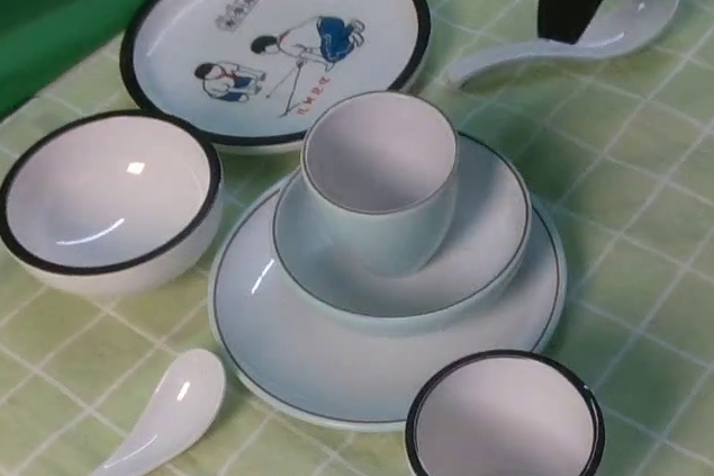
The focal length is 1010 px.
1. Would tapping the bowl located at <109, 215> from the left move it closer to the middle of the image?
yes
2. Cutting the print down the middle and keeping only the right piece, would you still have most of the bowl located at <109, 215>?
no
